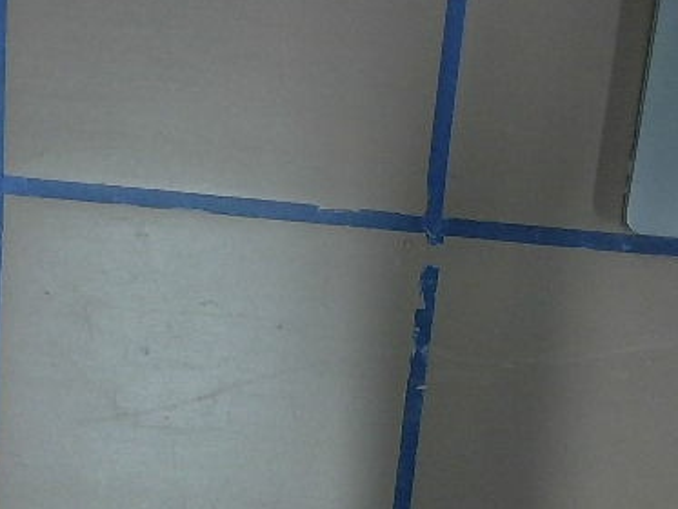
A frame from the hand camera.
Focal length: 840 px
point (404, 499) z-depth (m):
0.482
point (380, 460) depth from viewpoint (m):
0.478
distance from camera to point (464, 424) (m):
0.475
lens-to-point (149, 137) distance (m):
0.449
